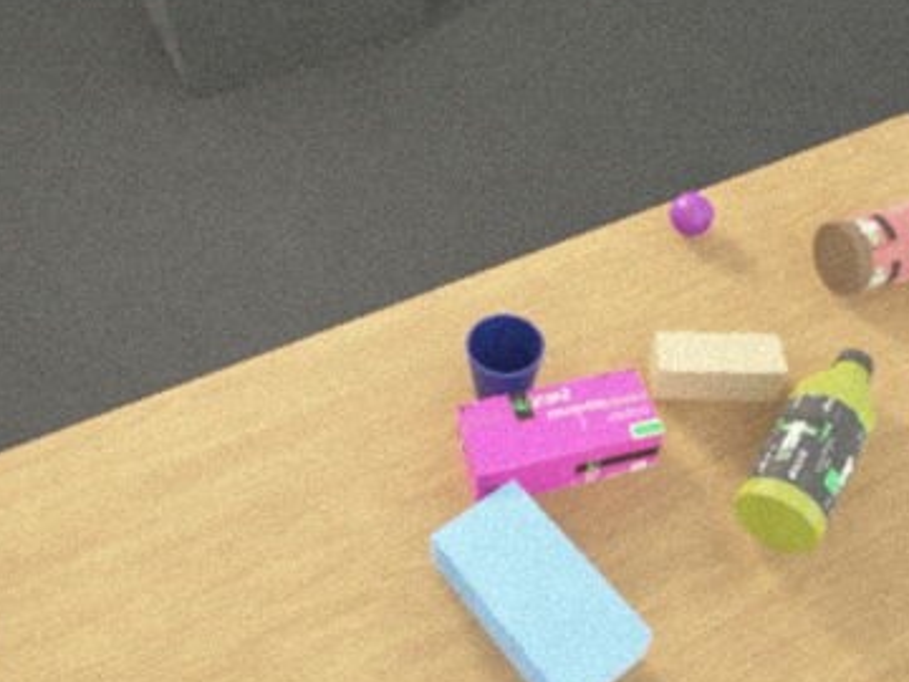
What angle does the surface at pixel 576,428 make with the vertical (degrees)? 90
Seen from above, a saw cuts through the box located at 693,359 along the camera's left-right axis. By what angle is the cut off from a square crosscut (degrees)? 87
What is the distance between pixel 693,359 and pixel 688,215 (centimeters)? 17.9
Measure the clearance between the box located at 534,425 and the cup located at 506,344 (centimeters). 0.9
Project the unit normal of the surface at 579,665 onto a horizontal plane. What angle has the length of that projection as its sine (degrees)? 0
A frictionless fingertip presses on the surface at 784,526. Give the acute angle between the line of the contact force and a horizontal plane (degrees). 0
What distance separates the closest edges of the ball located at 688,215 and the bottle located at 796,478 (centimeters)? 17.9
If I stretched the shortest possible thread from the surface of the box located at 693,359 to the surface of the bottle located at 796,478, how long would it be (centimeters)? 1.1
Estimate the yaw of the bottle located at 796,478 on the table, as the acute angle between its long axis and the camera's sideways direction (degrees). 55
